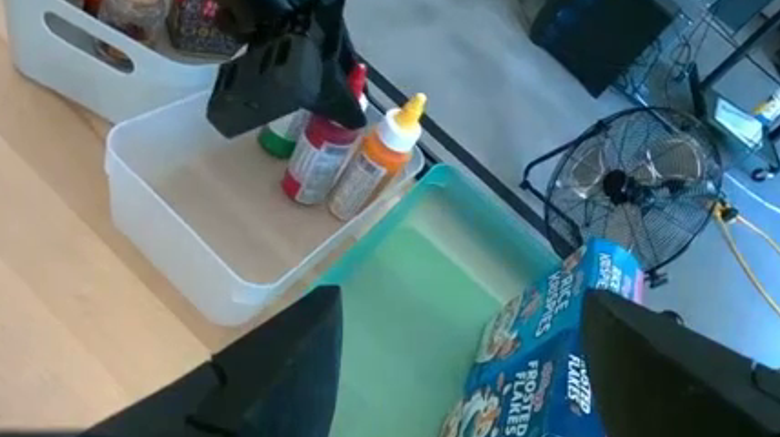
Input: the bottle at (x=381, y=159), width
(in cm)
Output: Around 3.3 cm.
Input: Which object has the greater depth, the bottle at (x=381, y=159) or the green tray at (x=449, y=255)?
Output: The green tray.
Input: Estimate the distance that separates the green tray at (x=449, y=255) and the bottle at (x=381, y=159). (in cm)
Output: Around 11.7 cm.
